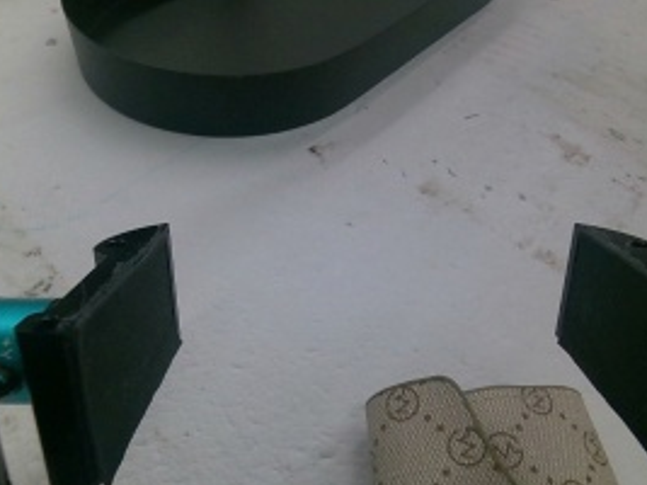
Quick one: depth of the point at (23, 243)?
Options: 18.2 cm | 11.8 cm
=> 18.2 cm
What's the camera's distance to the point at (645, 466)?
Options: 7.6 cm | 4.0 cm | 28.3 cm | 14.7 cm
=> 14.7 cm
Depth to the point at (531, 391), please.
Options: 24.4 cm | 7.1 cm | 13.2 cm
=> 13.2 cm
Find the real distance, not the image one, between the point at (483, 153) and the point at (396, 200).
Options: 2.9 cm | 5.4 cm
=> 5.4 cm
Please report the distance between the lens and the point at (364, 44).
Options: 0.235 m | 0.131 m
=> 0.235 m
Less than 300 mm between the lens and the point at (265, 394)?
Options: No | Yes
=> Yes
